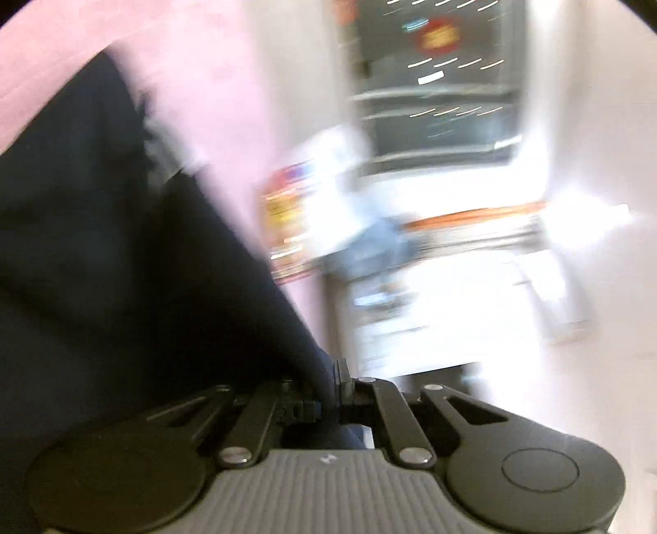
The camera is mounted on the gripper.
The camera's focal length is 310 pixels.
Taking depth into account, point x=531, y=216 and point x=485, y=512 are 9.6ft apart.
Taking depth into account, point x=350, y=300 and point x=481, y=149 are 5.2ft apart.
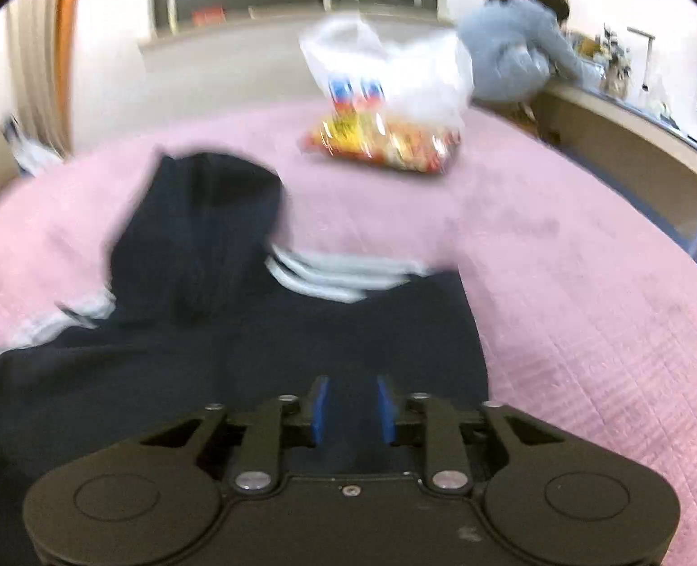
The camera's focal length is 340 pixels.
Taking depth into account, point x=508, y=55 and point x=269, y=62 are 3.7ft apart.
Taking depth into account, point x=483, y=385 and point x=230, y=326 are 0.7ft apart.
